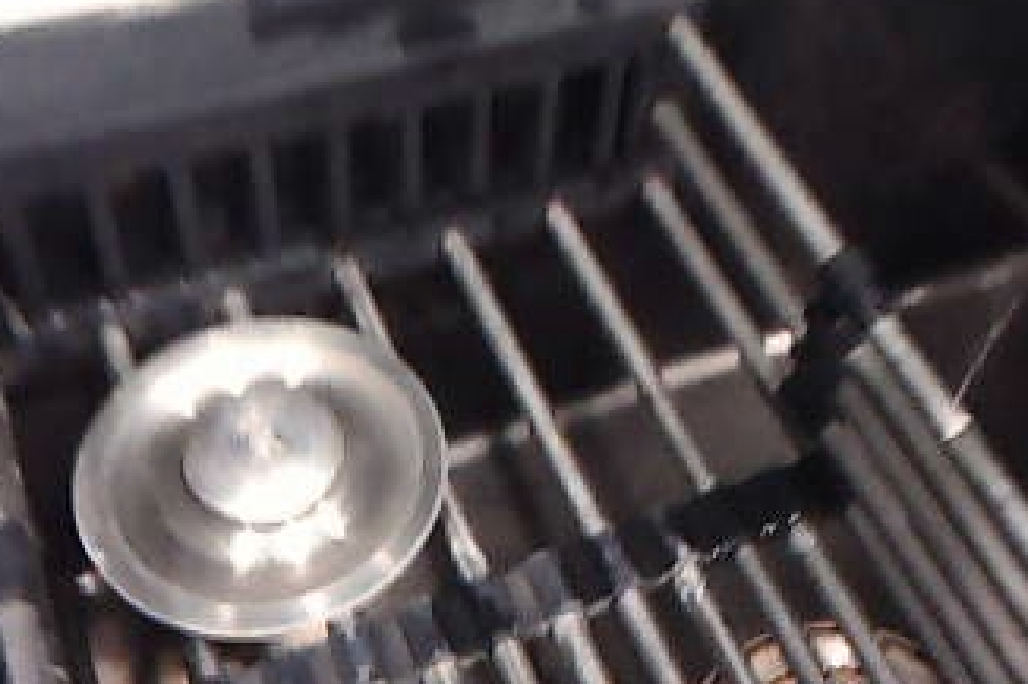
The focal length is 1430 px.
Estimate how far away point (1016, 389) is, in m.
0.56
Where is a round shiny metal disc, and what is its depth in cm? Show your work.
Location: (257, 480)
Opposite edges: (74, 479), (443, 479)
Size in pixels = 443 - 74 = 369 px
Physical size ~ 8.5 cm
Distance from the camera = focal length * physical size / size in pixels = 1430 * 8.5 / 369 = 32.9 cm
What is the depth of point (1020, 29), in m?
0.50
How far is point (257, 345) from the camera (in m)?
0.36
